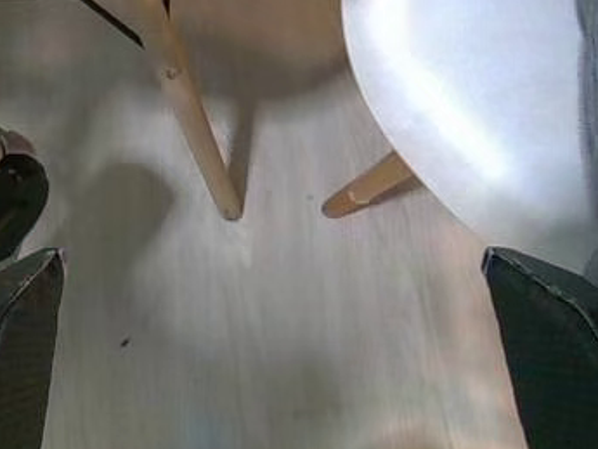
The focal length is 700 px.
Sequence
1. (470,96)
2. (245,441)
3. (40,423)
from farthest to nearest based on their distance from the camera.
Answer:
1. (245,441)
2. (470,96)
3. (40,423)

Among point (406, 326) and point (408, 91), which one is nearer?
point (408, 91)

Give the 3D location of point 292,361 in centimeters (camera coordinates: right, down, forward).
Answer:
(-0.7, 12.4, 66.3)

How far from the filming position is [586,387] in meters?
0.09

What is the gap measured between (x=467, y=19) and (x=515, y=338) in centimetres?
22.4

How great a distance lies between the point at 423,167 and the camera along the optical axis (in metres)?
0.31

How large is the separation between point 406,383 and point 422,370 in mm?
19

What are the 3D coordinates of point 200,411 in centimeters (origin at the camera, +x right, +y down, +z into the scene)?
(-9.1, 17.0, 65.7)

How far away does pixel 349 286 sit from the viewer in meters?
0.68

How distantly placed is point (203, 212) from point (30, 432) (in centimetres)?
61.7

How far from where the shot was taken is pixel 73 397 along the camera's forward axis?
2.158 ft

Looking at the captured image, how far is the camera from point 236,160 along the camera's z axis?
72.0cm

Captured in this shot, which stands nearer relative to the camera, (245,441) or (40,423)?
(40,423)

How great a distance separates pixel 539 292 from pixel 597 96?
0.16 metres

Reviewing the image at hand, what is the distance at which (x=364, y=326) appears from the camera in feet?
2.21

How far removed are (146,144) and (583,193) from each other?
20.74 inches

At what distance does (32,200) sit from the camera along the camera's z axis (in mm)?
459

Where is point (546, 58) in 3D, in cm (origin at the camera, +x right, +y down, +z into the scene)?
(9.5, -6.5, 28.5)

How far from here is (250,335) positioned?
0.67 m

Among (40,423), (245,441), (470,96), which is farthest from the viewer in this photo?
(245,441)

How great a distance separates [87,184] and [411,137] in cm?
48.7

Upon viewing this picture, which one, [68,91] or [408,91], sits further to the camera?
[68,91]

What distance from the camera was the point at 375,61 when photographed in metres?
0.31
